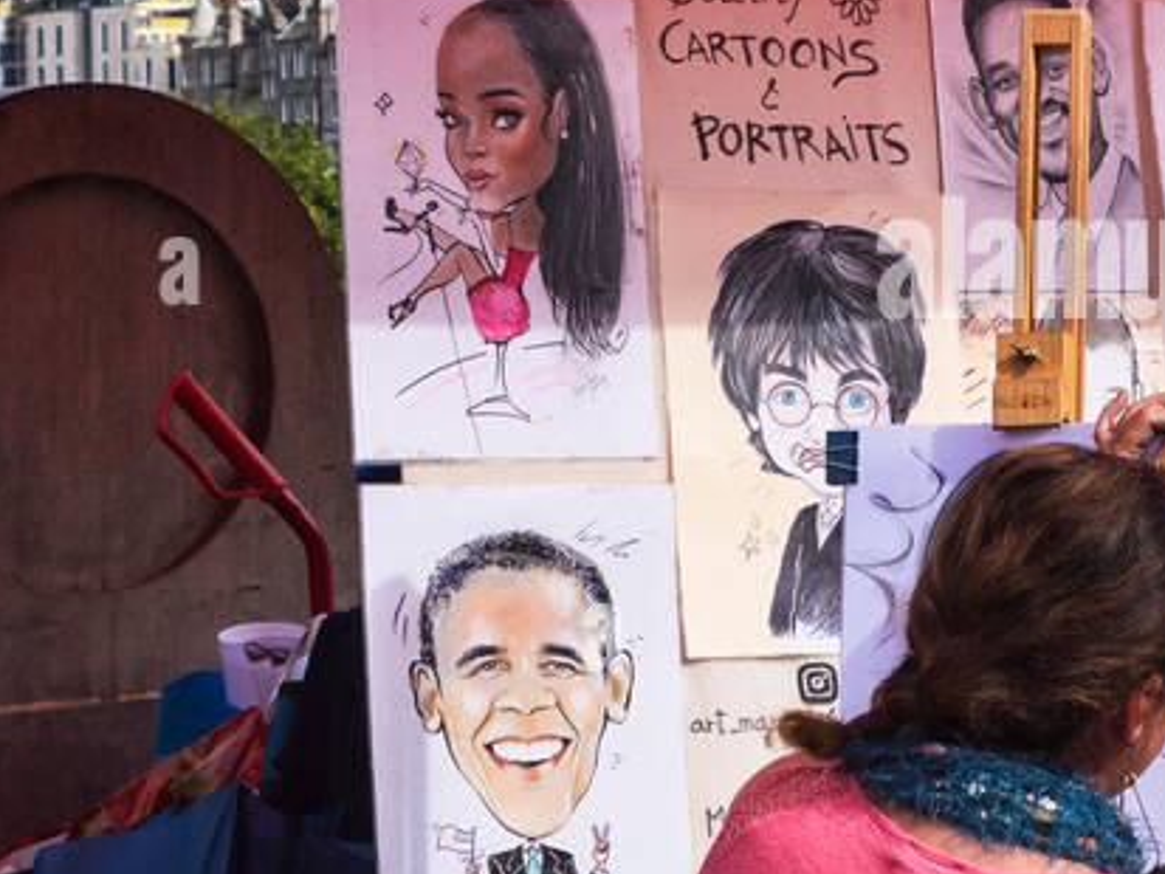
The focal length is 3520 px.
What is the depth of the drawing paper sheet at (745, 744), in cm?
374.4
